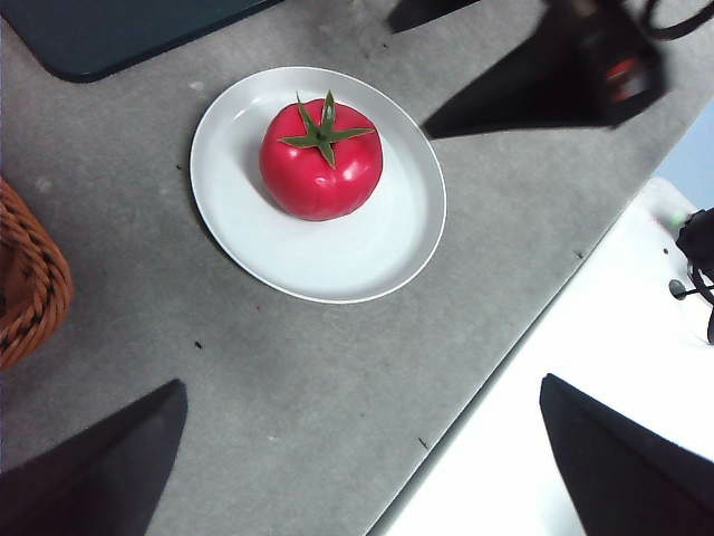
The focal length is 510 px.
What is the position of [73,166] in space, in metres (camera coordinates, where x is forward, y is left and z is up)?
(0.320, 0.183, 0.064)

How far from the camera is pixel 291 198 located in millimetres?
321

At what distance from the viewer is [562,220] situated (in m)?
0.447

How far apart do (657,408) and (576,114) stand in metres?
0.303

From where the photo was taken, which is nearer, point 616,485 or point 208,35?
point 616,485

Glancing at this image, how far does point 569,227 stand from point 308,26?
0.281 metres

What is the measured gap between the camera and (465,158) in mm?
434

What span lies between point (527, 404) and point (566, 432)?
28.4cm

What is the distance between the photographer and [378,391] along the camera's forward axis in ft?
1.112

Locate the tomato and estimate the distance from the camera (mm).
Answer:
(321, 160), 307 mm

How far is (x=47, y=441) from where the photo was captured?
26.8cm

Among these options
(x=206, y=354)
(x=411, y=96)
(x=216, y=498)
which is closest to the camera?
(x=216, y=498)

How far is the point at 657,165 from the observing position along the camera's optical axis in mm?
516

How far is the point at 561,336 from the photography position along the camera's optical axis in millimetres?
404

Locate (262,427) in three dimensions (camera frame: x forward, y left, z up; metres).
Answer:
(0.307, 0.062, -0.096)

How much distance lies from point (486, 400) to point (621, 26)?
251 mm

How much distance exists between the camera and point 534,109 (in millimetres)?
221

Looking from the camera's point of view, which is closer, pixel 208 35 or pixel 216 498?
pixel 216 498
